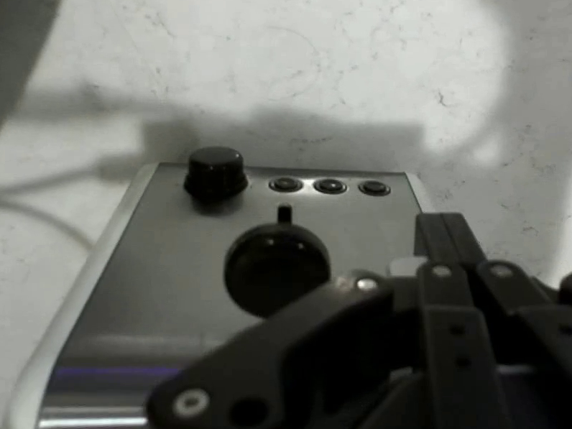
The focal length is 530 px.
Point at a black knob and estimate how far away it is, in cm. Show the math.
Pixel: (215, 180)
Edge pixels: (185, 179), (243, 168)
Size in the image = sqrt((243 - 185)**2 + (179 - 168)**2) = 59 px
Real size ~ 2.6 cm
Depth = focal length * real size / size in the image = 530 * 2.6 / 59 = 23.4 cm
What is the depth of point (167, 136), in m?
0.29
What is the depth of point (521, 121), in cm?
30.5
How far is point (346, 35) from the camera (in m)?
0.27
